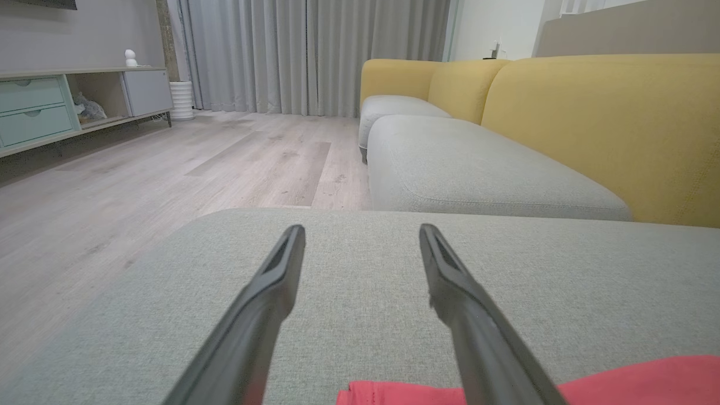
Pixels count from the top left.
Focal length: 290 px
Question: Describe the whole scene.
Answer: A gripper with two dark fingers is held over grey upholstered seating, with red cloth near the bottom edge. A sofa with a yellow back and grey seats runs along the right, and a low cabinet with pale green drawers stands on the left. The floor is light wood-look planking, and grey curtains hang across the back of the room.

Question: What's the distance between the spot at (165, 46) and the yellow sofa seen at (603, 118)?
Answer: 341.1 cm

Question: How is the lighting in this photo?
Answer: Bright and even

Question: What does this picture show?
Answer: It shows a living room seen from just above a grey sofa cushion, with two dark gripper fingers reaching into view and some red fabric at the bottom edge.

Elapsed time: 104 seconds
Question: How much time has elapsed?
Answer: 104 seconds

